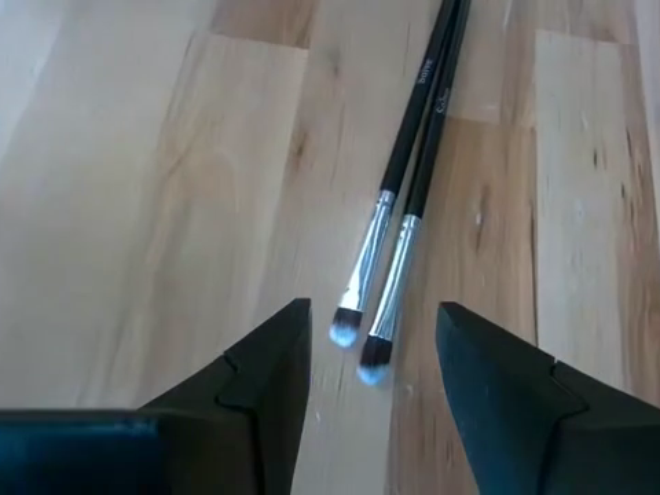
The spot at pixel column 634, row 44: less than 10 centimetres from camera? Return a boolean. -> False
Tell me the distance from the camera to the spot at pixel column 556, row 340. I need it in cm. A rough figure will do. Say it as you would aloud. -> Fourteen centimetres
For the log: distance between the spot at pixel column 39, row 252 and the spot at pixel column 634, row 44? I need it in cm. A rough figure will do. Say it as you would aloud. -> Twenty-three centimetres
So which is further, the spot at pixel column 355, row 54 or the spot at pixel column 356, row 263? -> The spot at pixel column 355, row 54
